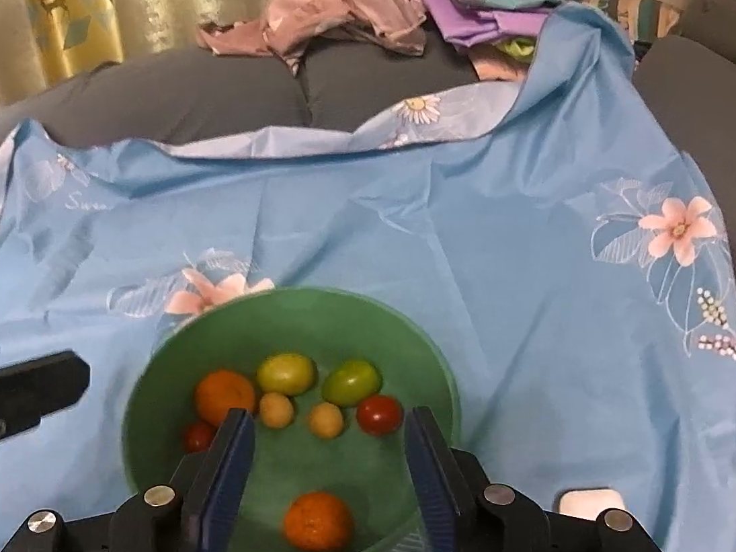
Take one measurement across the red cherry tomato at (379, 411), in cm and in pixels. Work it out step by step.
Physical size ≈ 2.9 cm
Endpoints: (379, 395), (379, 436)
Apparent size = 436 - 395 = 41 px
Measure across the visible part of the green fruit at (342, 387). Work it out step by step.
Physical size ≈ 4.5 cm
Endpoints: (324, 399), (374, 368)
Apparent size = √((374 - 324)² + (399 - 368)²) = 59 px
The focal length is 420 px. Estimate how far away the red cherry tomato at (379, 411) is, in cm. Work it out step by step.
Depth = focal length · physical size / apparent size = 420 · 2.9 / 41 = 29.7 cm
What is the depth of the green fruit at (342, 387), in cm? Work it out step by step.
Depth = focal length · physical size / apparent size = 420 · 4.5 / 59 = 32.0 cm
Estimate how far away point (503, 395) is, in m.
0.312
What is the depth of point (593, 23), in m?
0.418
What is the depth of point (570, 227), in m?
0.467
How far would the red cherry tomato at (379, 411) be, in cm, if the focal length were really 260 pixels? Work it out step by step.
Depth = focal length · physical size / apparent size = 260 · 2.9 / 41 = 18.4 cm
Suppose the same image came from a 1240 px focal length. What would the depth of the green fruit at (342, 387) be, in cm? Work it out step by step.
Depth = focal length · physical size / apparent size = 1240 · 4.5 / 59 = 94.6 cm
